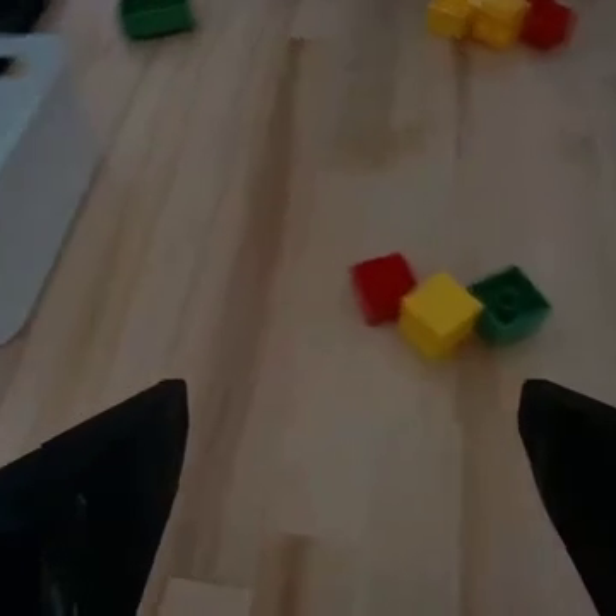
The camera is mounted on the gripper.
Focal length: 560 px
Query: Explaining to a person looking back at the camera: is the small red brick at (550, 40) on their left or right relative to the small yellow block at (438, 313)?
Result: Left.
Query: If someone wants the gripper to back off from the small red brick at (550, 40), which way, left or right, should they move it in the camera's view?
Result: Left.
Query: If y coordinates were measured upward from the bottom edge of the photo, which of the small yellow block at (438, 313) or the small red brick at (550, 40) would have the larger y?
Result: The small red brick.
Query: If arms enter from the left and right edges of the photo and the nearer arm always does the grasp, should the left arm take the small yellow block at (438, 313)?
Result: No.
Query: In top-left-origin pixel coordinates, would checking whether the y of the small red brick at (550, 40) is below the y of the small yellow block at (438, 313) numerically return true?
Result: Yes.
